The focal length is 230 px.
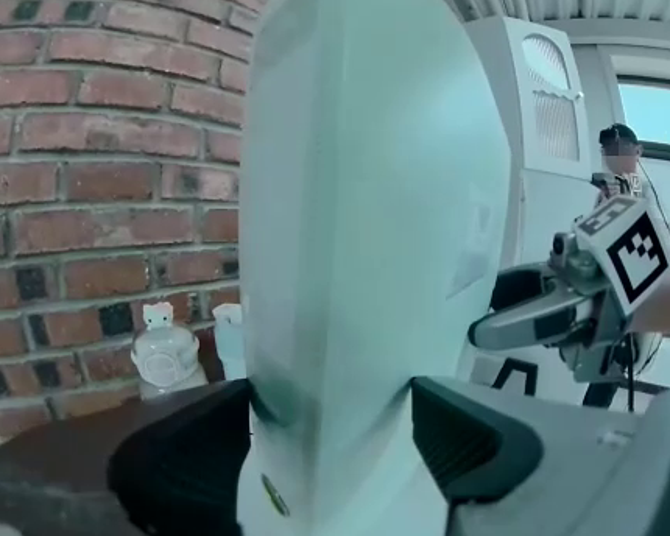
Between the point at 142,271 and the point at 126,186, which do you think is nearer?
the point at 126,186

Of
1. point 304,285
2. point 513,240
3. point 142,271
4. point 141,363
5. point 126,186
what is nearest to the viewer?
point 304,285

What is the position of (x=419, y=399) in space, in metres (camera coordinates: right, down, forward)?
(0.033, 0.051, 0.082)

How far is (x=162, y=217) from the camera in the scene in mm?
255

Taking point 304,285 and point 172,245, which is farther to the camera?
point 172,245

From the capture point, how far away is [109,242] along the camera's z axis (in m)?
0.213

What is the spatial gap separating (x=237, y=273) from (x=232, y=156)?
0.581 ft

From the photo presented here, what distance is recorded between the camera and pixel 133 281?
0.785 ft

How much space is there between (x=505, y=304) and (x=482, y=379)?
645 millimetres

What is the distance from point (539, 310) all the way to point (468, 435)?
0.471 feet

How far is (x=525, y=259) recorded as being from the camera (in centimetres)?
142.7

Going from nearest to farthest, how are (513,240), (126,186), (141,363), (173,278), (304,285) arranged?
(304,285) < (141,363) < (126,186) < (173,278) < (513,240)

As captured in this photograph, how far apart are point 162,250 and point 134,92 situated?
0.683 ft

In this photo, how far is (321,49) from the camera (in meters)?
0.043

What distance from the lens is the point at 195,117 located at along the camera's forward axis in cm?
25.6

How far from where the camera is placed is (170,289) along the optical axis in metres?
0.276

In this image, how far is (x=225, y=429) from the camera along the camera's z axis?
6.3 cm

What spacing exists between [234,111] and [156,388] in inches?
14.71

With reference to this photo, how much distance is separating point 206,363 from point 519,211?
0.919 m

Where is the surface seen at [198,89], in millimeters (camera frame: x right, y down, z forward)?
(-188, -247, 247)

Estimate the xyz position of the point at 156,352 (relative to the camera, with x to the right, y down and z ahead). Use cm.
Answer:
(-16.9, 8.2, 18.3)

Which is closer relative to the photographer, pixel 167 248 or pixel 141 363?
pixel 141 363

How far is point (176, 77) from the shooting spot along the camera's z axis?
22.2 centimetres
